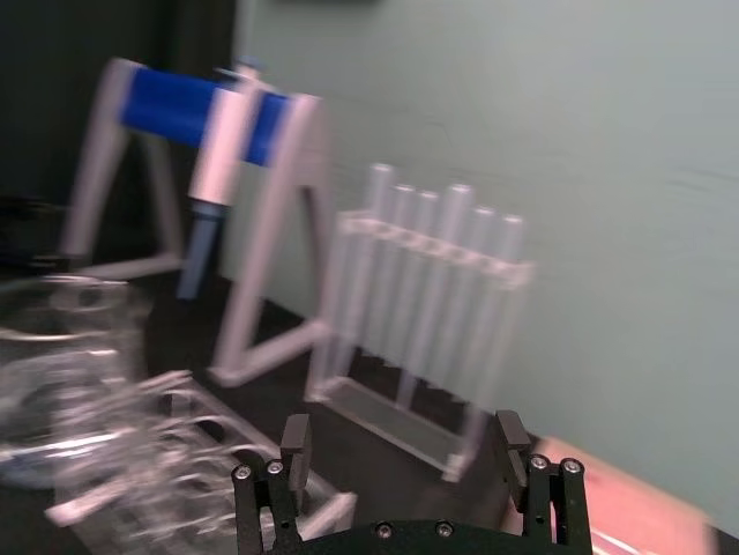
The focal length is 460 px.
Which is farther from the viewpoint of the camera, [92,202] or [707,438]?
[707,438]

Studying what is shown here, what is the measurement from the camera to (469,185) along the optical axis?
74.1 cm

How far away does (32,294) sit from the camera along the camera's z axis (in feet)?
1.041

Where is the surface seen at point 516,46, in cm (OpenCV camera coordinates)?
(21.5, -33.7, 65.7)

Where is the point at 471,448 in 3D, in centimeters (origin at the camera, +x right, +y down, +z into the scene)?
(8.8, 14.5, 38.9)

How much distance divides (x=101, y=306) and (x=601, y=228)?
0.607 meters

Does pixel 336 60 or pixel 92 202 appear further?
pixel 336 60

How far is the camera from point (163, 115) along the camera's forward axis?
1.677 feet

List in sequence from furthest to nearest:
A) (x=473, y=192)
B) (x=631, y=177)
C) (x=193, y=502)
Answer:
1. (x=473, y=192)
2. (x=631, y=177)
3. (x=193, y=502)

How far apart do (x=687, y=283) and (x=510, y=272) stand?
401 mm

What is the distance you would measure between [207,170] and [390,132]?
46.4 cm

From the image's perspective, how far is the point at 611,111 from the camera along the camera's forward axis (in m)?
0.598

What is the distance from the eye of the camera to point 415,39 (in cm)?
75.2

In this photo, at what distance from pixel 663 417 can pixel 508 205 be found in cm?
37.4

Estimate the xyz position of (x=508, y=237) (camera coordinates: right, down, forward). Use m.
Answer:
(0.100, -0.029, 0.324)

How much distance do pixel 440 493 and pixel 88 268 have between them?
52.9 centimetres

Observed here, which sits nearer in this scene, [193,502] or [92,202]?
[193,502]

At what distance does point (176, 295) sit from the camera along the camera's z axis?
613mm

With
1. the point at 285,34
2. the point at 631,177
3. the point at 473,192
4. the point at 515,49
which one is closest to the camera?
the point at 631,177

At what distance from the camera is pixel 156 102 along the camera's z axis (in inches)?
20.40

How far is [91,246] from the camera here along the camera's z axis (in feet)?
2.322

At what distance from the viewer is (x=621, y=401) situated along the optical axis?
660 mm

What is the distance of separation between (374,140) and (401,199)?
0.500 metres
